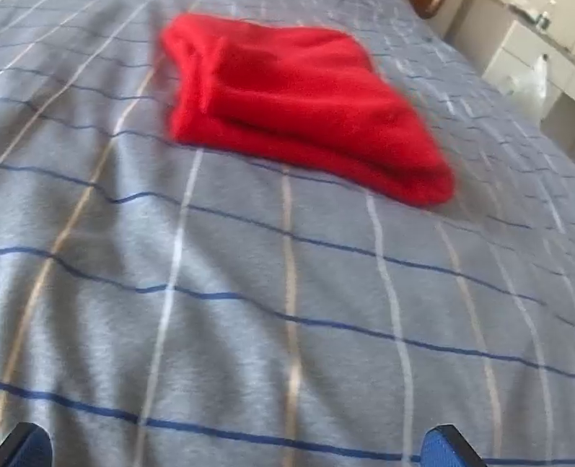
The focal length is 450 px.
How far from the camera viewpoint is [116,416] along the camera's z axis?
0.121 metres

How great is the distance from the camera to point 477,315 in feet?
0.703

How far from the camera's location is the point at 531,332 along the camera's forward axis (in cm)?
22.7

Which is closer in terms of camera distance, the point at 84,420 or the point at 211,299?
the point at 84,420

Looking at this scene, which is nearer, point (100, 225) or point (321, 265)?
point (100, 225)

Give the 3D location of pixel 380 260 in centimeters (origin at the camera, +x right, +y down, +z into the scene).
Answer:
(4.6, 1.3, 21.8)

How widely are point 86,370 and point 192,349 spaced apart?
37 millimetres

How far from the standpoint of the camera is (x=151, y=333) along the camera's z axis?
0.144 metres

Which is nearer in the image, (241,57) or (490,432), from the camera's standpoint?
(490,432)

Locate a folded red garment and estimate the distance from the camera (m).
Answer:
(298, 110), 0.251 m

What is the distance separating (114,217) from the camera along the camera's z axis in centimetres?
17.6

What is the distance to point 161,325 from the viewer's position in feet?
0.483

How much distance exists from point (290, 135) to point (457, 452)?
20.3 cm

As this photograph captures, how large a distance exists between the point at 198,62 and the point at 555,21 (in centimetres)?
242.9

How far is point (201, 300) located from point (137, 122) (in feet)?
0.433

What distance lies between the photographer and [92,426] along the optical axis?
0.116 m

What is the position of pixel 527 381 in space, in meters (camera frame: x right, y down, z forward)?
(0.126, 0.070, 0.196)

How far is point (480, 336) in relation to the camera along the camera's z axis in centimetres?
20.3

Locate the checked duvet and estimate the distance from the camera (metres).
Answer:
(24, 269), 0.141 metres
